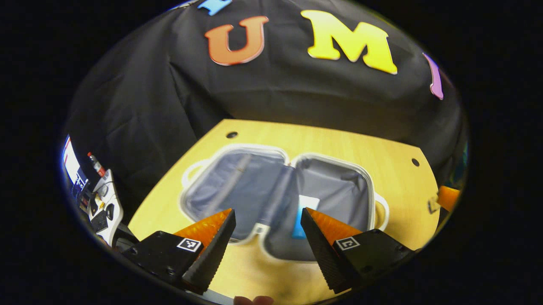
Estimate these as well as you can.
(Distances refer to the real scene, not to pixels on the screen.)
distance from the spot at [273, 209] to the spot at [294, 250]? Reply in plain English.
The vector from the spot at [273, 209] to the spot at [294, 250] has a length of 112mm.
Can you tell me whether the spot at [361, 162] or the spot at [273, 209] is closer to the camera? Reply in plain English.
Comparing the spot at [361, 162] with the spot at [273, 209], the nearer to the camera is the spot at [273, 209].
Determine whether the spot at [294, 250] is located at a distance greater than 100mm from the camera. Yes or no?
Yes.
Need depth of the spot at [171, 235] from the camera. Reply in plain English.
The spot at [171, 235] is at a depth of 58mm.
Compare the depth of the spot at [367, 187] and the spot at [262, 143]; which is closer to the camera? Reply in plain English.
Between the spot at [367, 187] and the spot at [262, 143], the one more in the foreground is the spot at [367, 187].
Could you estimate how far the spot at [161, 114] is from the camera? Reply in plain English.
In this image, the depth of the spot at [161, 114] is roughly 551mm.
For the log: distance between the spot at [367, 187] and the spot at [161, 114]? Reply in plain English.
distance from the spot at [367, 187] to the spot at [161, 114] is roughly 964mm
